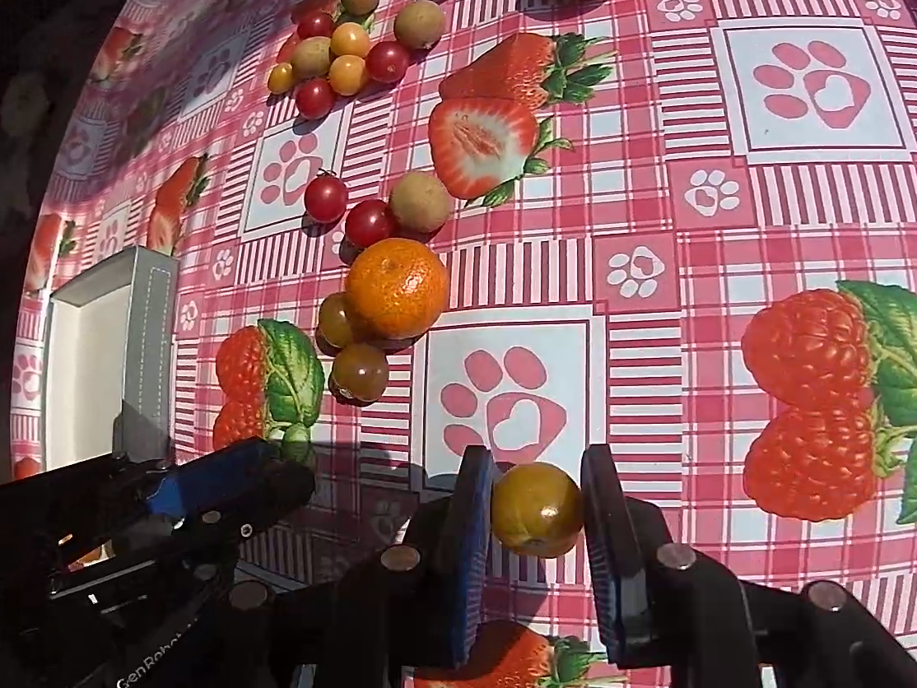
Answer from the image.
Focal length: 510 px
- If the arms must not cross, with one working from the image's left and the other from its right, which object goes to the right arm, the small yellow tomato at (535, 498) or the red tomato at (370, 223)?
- The small yellow tomato
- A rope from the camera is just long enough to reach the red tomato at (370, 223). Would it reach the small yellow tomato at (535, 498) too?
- Yes
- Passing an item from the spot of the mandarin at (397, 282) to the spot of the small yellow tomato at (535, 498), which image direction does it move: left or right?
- Right
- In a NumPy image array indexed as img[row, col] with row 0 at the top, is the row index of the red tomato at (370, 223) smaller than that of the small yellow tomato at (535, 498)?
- Yes
